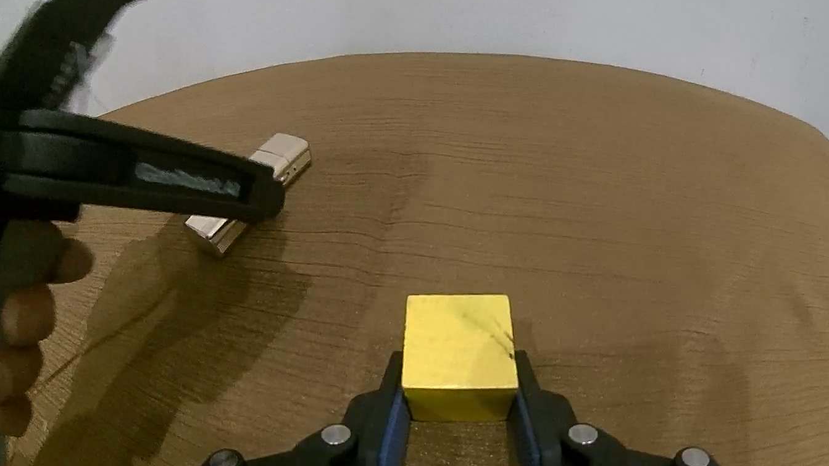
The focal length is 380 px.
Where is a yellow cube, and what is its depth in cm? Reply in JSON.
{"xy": [458, 360], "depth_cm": 10.2}
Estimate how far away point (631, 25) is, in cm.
27.4
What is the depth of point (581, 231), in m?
0.160
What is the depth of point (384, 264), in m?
0.152
